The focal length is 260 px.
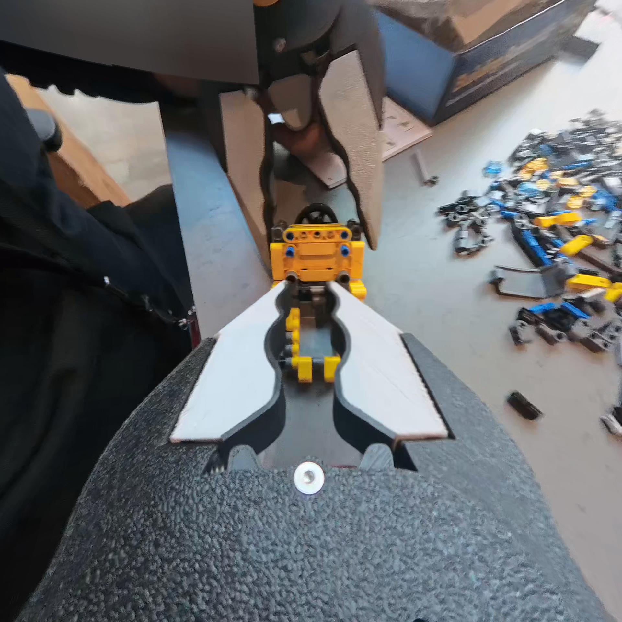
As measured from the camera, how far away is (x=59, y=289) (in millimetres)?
151

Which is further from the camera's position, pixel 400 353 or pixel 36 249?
pixel 36 249

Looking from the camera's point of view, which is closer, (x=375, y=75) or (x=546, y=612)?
(x=546, y=612)

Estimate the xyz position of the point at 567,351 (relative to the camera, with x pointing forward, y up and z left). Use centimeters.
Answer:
(17.3, -2.7, -17.0)

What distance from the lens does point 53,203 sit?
174 mm

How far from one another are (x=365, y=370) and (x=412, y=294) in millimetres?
127

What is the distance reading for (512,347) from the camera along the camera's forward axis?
0.17m

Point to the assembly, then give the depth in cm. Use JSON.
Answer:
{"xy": [316, 256], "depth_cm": 15.8}

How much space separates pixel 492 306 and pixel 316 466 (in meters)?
0.19

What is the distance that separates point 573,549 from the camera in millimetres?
132

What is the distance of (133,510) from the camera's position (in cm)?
5.0

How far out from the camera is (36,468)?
127 millimetres

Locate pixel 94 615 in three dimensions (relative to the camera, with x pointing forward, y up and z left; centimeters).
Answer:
(3.6, -4.3, 3.0)

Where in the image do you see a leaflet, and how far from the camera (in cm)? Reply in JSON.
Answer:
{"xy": [400, 134], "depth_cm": 25.6}

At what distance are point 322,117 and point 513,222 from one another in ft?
0.56

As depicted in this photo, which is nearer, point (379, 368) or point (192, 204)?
point (379, 368)

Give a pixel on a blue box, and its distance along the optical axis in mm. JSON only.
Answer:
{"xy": [471, 60], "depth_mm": 221}

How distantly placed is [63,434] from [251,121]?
0.645 ft

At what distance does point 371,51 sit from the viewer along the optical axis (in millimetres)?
135

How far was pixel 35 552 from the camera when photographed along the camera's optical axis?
138mm
